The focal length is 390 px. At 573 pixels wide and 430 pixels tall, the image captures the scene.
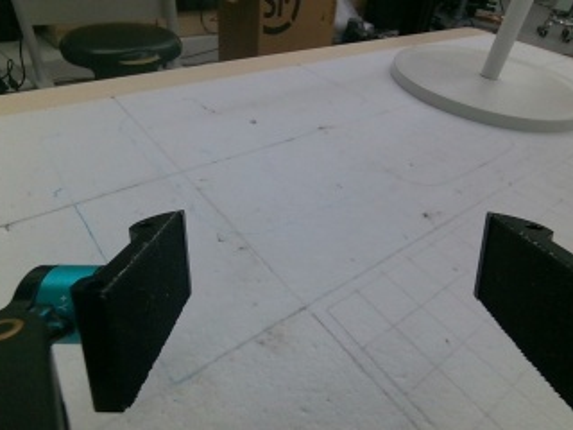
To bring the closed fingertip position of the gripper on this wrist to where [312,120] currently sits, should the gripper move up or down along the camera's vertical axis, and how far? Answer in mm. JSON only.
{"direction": "up", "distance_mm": 87}

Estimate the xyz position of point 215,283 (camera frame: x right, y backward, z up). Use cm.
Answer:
(-3.3, -18.4, -3.2)

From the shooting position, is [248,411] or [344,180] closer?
[248,411]

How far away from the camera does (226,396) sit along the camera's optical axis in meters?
0.144

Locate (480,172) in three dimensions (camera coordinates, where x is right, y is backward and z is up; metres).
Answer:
(0.145, -0.285, 0.031)

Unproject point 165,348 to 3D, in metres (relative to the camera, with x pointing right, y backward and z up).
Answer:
(-0.048, -0.157, -0.053)

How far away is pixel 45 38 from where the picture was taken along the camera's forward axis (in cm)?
195.2

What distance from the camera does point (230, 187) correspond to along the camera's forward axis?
245 mm

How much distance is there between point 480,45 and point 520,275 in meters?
0.621

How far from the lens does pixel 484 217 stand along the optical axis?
24.3cm

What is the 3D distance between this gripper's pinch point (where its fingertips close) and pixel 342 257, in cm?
9.5

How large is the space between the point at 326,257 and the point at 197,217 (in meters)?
0.076

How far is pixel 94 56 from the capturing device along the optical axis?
98.0 cm

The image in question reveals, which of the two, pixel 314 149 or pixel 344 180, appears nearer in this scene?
pixel 344 180

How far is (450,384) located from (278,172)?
16.2 cm

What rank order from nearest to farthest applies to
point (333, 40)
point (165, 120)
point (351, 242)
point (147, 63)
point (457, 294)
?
point (457, 294) < point (351, 242) < point (165, 120) < point (147, 63) < point (333, 40)

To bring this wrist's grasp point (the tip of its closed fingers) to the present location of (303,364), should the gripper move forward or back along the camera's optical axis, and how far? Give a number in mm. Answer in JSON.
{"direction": "forward", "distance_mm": 43}

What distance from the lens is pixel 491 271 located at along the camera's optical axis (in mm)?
92

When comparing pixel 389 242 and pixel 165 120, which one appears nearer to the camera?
pixel 389 242

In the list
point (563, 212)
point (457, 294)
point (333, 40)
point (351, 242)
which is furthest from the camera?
point (333, 40)

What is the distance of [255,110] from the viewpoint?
33.4cm

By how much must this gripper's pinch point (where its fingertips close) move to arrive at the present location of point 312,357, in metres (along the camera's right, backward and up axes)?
(-0.002, -0.046, -0.051)

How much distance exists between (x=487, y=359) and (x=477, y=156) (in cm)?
18.8

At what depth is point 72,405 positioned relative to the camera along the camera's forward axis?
12.8cm

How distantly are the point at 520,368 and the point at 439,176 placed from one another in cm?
14.7

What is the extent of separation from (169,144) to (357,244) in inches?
6.06

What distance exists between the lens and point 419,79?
392 millimetres
